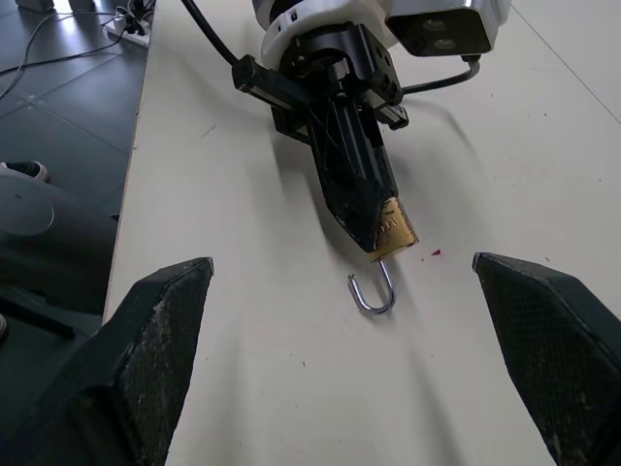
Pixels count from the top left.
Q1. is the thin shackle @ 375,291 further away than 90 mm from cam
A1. yes

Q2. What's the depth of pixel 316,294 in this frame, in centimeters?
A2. roughly 18.6 cm

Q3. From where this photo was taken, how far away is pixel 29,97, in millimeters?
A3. roughly 1214 mm

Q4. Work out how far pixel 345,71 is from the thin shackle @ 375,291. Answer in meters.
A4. roughly 0.105 m

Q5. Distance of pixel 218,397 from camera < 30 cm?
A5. yes

